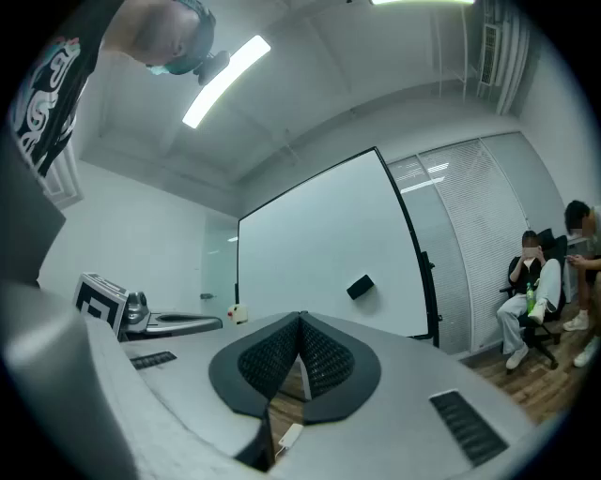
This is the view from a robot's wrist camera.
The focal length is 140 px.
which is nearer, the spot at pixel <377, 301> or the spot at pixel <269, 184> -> The spot at pixel <377, 301>.
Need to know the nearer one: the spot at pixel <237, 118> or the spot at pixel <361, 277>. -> The spot at pixel <361, 277>.
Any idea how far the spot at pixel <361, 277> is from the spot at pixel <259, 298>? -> 635 mm.
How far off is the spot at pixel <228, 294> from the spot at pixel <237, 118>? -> 2563 mm.
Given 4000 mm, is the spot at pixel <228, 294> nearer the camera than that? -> Yes.
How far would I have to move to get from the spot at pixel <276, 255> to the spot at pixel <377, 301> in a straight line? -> 581 mm.
